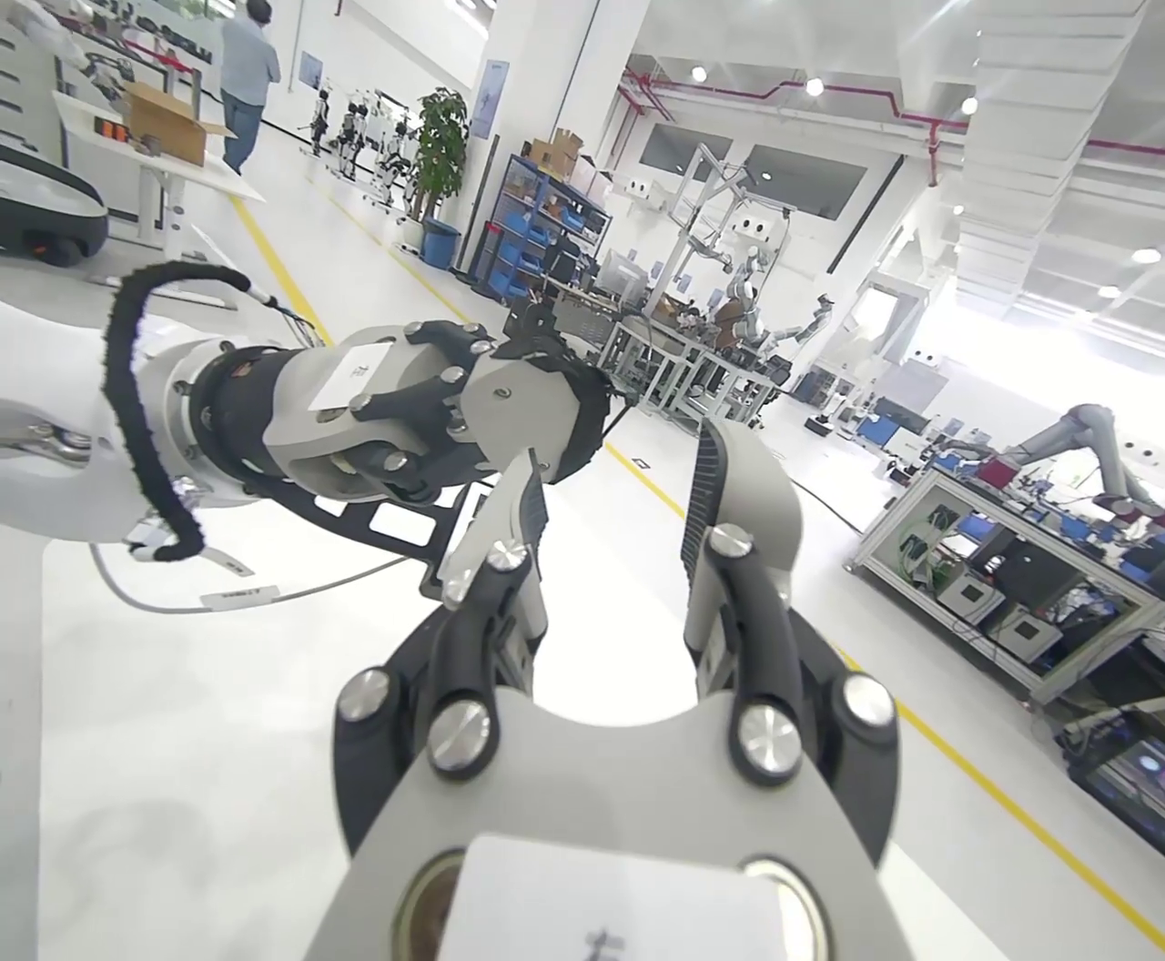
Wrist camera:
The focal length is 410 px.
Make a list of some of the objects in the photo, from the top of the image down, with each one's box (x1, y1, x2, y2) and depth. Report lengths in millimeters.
- cardboard box: [126, 83, 234, 167], 1843 mm
- green potted plant: [410, 86, 468, 221], 4753 mm
- humanoid robot: [309, 88, 329, 157], 5889 mm
- cardboard box: [530, 128, 582, 182], 4614 mm
- blue metal shelf: [474, 155, 610, 299], 4862 mm
- blue trash bin: [421, 217, 460, 270], 5028 mm
- humanoid robot: [0, 263, 910, 961], 145 mm
- metal frame workbench: [598, 316, 778, 425], 4151 mm
- black monitor: [873, 398, 929, 435], 5990 mm
- metal frame workbench: [846, 468, 1165, 704], 2743 mm
- white control box: [937, 567, 1005, 624], 2605 mm
- white control box: [989, 607, 1061, 663], 2432 mm

